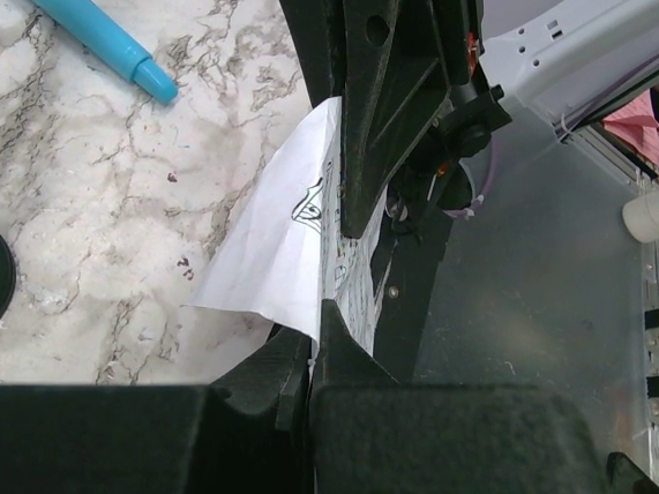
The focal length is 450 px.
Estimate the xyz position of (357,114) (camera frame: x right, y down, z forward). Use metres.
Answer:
(0.010, -0.048, 0.166)

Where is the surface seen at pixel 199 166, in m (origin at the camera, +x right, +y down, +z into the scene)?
(-0.121, -0.074, 0.422)

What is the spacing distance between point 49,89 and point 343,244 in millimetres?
335

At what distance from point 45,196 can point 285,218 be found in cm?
29.7

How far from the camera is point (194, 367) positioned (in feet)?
1.171

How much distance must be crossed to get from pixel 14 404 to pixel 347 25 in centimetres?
14.9

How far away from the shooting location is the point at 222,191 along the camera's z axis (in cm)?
42.4

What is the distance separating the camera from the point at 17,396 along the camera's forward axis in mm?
34

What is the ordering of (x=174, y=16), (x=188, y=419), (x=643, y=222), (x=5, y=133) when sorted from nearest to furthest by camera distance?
(x=188, y=419) → (x=5, y=133) → (x=174, y=16) → (x=643, y=222)

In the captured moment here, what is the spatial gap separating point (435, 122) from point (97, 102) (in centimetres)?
31.2

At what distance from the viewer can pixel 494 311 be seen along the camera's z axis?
1.754 ft

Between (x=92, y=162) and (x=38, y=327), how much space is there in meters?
0.140

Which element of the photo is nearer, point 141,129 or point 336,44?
point 336,44

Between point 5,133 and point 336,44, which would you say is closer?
point 336,44

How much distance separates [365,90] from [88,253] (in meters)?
0.282

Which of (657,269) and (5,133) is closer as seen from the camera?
(5,133)

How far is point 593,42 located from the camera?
0.374 meters

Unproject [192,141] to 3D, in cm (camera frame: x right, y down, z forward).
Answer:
(-12.9, -9.9, 42.8)

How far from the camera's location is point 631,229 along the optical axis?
29.59 inches

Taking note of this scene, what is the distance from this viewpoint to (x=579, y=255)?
0.661m

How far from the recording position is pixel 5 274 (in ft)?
1.016

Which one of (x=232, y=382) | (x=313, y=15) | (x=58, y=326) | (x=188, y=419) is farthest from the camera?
(x=58, y=326)

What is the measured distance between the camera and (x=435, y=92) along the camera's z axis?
0.653 ft
